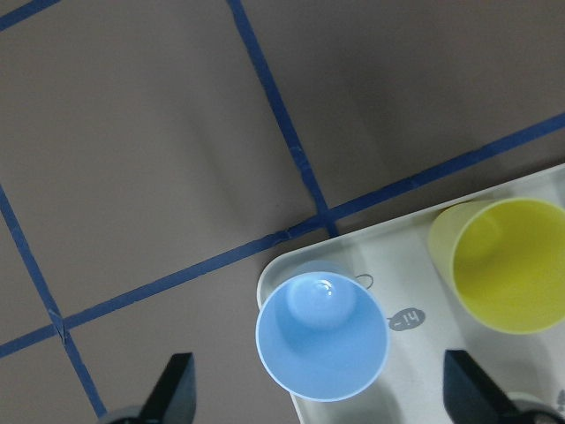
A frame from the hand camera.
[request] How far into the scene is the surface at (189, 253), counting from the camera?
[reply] 321 mm
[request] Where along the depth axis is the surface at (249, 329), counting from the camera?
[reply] 322 mm
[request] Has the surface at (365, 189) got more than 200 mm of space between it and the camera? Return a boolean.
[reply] true
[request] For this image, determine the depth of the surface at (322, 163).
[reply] 307 mm
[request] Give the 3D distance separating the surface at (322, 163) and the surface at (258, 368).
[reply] 169 mm
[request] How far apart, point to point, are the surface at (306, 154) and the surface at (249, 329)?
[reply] 144 mm
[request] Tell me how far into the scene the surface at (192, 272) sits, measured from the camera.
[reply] 322 mm
